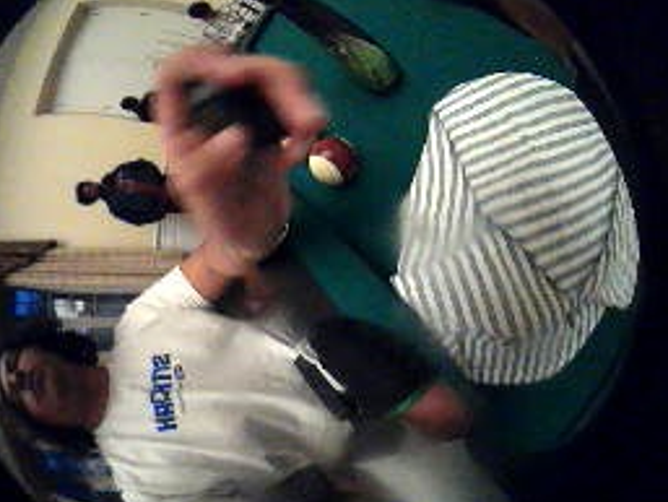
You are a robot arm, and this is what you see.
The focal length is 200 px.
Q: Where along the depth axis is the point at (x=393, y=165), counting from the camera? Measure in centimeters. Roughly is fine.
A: 21cm.
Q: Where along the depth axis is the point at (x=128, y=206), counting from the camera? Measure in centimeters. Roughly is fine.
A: 114cm.
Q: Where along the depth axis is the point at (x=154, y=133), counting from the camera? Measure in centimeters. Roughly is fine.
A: 145cm.
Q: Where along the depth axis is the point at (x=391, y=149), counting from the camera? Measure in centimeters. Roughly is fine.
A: 21cm.
